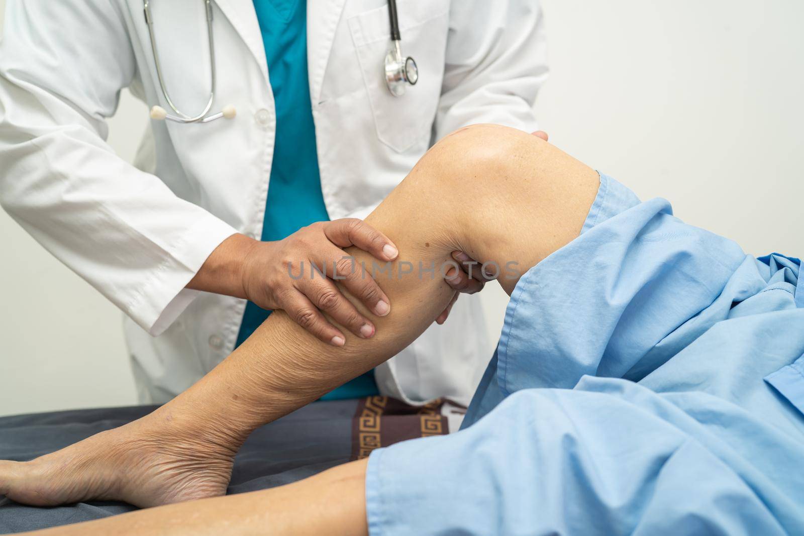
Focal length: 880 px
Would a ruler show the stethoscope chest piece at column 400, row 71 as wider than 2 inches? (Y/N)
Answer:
N
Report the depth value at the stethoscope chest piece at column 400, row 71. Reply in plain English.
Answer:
The distance from the camera to the stethoscope chest piece at column 400, row 71 is 0.978 meters.
